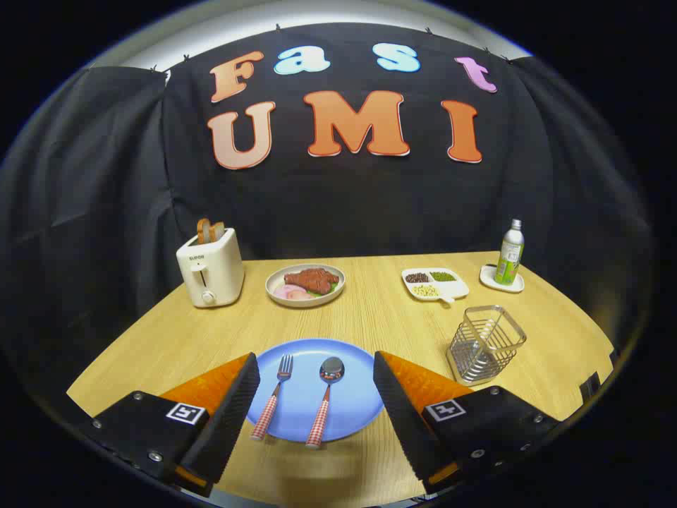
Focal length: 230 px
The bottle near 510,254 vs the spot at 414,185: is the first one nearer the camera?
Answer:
Yep
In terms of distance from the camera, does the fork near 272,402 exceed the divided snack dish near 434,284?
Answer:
Nope
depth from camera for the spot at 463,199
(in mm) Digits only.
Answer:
733
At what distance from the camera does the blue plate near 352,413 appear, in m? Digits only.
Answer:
0.219
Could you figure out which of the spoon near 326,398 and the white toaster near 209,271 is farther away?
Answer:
white toaster
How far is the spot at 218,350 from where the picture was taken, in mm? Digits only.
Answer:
337
